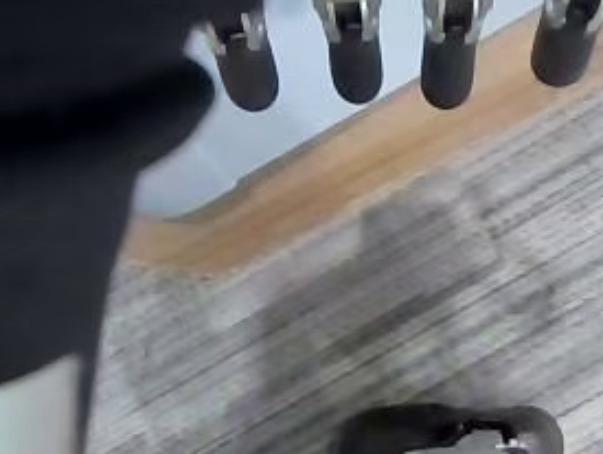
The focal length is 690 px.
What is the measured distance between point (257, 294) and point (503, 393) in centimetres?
22.0

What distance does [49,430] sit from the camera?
0.079m

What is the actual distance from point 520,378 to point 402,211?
0.536 feet

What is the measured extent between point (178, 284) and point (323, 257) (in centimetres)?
13.6

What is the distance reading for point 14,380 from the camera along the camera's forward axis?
0.070m

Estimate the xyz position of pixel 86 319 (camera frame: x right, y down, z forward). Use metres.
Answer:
(-0.022, 0.010, 0.075)

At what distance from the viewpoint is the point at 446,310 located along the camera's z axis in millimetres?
563

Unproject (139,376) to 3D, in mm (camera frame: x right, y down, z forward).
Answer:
(-141, 131, 632)

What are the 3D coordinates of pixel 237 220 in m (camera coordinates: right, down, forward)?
(-0.047, -0.005, 0.524)

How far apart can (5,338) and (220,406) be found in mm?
561

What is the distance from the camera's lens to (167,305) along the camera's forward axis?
0.633m

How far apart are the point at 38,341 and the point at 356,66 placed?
0.506ft

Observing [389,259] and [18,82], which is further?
[389,259]

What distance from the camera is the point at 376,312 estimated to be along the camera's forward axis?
0.580 m

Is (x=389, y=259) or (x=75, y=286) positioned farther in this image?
(x=389, y=259)

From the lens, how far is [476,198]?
0.566 meters

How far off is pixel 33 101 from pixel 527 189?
0.542 meters

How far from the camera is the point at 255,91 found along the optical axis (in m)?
0.226

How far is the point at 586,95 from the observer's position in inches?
22.18

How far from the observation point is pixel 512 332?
0.547 meters

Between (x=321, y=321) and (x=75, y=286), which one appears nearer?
(x=75, y=286)
